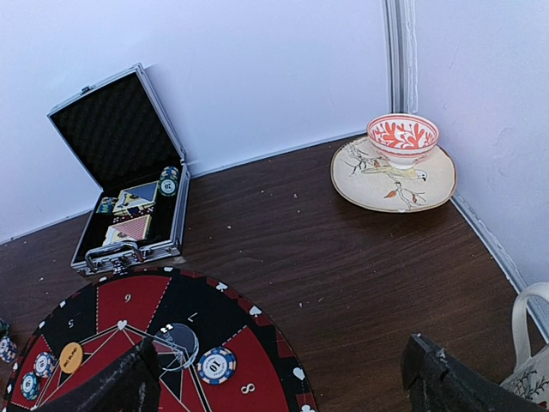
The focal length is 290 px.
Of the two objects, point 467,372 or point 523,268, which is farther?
point 523,268

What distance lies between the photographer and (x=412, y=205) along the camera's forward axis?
0.369 meters

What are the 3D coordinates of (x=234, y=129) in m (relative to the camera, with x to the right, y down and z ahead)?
(-0.084, -0.142, 0.537)

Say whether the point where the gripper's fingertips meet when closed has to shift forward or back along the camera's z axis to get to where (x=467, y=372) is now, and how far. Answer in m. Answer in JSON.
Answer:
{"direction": "back", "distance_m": 0.031}

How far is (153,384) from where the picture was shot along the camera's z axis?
84 millimetres

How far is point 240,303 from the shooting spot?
32.9 centimetres

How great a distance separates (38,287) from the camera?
0.417 m

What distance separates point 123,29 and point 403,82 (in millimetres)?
518

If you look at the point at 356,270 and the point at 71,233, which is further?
the point at 71,233

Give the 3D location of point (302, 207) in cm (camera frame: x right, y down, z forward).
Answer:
(3.5, 0.5, 43.4)

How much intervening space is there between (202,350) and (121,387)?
255 mm

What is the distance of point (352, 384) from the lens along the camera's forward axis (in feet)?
0.778

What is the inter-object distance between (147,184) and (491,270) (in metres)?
0.583

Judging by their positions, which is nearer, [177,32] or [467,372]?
[467,372]

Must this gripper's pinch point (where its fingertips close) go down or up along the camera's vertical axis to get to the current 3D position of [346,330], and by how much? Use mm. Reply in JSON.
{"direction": "down", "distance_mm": 79}

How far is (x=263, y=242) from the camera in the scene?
0.398m

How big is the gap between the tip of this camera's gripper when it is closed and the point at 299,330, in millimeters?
218

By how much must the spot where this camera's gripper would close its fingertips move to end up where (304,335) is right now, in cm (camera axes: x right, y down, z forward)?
(2.5, 8.5, 19.6)

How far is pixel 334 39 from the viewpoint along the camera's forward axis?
450 millimetres

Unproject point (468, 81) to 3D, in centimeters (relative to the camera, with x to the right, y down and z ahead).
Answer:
(27.2, -17.4, 33.0)

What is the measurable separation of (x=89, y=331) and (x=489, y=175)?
0.621 m

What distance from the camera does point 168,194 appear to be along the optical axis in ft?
1.645

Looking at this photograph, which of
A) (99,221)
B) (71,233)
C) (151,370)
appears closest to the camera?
(151,370)

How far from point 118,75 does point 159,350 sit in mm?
410

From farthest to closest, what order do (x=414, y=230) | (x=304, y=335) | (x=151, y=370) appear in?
1. (x=414, y=230)
2. (x=304, y=335)
3. (x=151, y=370)

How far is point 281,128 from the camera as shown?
55.0 centimetres

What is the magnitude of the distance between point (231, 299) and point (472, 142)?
0.410 meters
